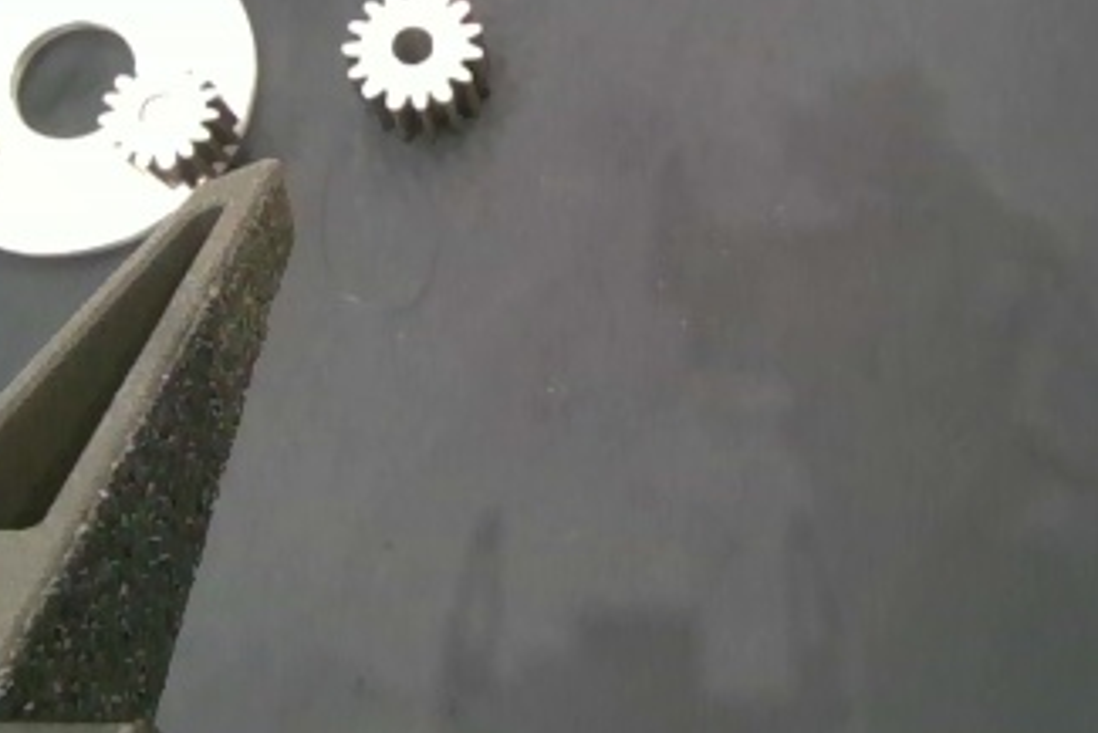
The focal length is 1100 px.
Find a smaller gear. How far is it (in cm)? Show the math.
Pixel: (167, 123)
Edge pixels: (103, 130), (238, 130)
Span in the image = 238 - 103 = 135 px
Actual span ~ 4.6 cm
Depth = focal length * actual span / span in the image = 1100 * 4.6 / 135 = 37.5 cm
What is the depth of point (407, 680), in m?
0.363
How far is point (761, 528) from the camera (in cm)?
37.4
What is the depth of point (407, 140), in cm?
41.2
